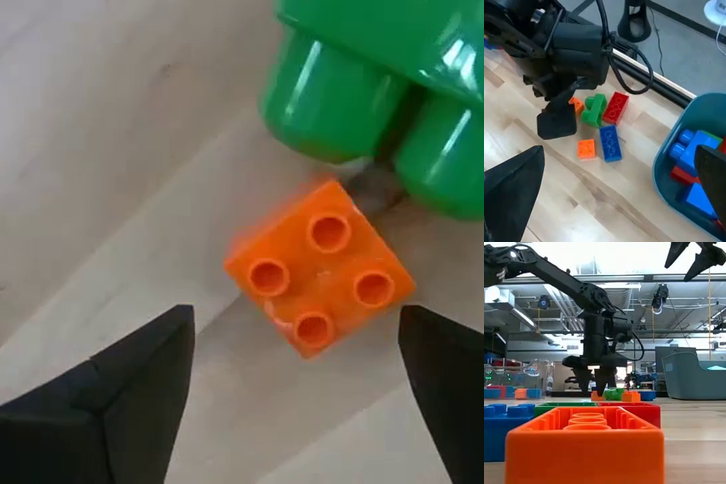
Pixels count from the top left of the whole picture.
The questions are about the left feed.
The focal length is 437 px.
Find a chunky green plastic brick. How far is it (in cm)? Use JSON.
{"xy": [458, 93], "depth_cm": 7.5}
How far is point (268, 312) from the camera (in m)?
0.102
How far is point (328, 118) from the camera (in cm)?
8.3
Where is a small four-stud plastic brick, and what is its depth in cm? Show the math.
Position in the image: (319, 269)
Endpoints: (276, 216), (358, 326)
Apparent size = √((358 - 276)² + (326 - 216)²) = 137 px
Physical size ≈ 3.2 cm
Depth = focal length · physical size / apparent size = 437 · 3.2 / 137 = 10.2 cm
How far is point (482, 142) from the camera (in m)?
0.080
